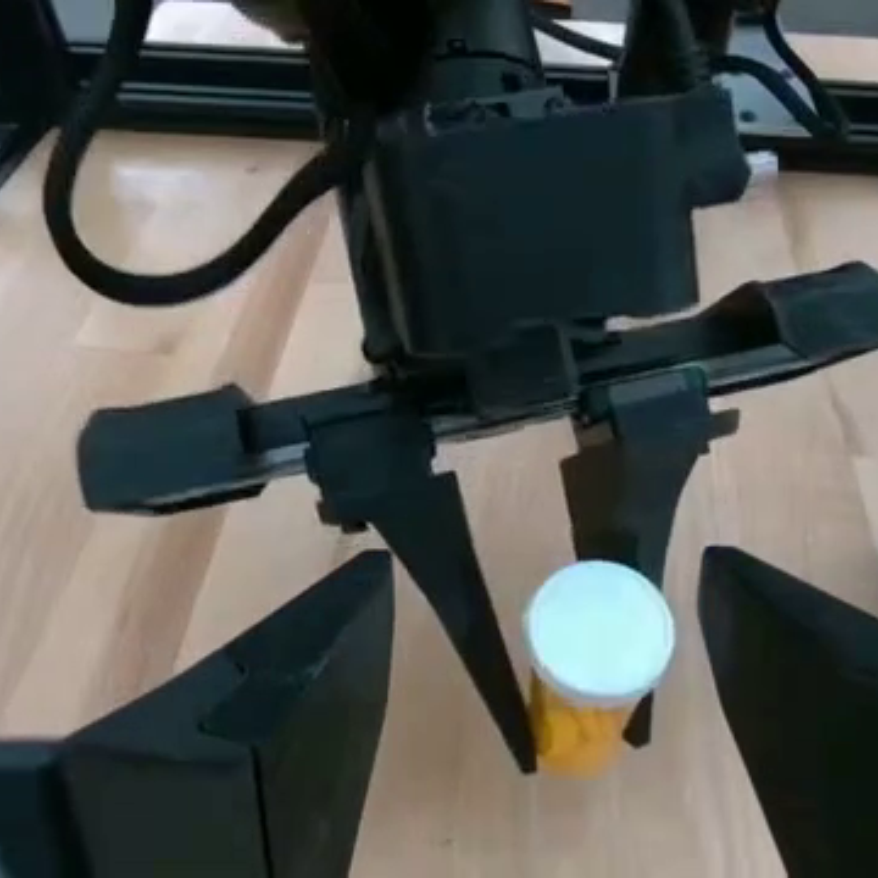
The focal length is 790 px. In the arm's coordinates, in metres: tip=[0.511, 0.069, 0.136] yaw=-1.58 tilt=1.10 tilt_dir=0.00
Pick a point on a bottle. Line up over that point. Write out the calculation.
Bottle: at (593, 664)
Spot straight below the gripper: (534, 689)
Offset right in the image ≈ 0.010 m
Offset up in the image ≈ 0.004 m
Image right, in the arm's axes = (cos(yaw), sin(yaw)) = (cos(-1.58), sin(-1.58)) = (-0.009, -1.000)
Image up, in the arm's axes = (-sin(yaw), cos(yaw)) = (1.000, -0.009)
Move = offset right * image right + offset up * image up = 0.010 * (-0.009, -1.000) + 0.004 * (1.000, -0.009) = (0.004, -0.010) m
Goal = tip + move = (0.511, 0.069) + (0.004, -0.010) = (0.515, 0.059) m
Distance to move = sqrt(0.004^2 + (-0.010)^2) = 0.011 m
Lined up before moving (within 0.02 m)? 0.011 < 0.02, so yes
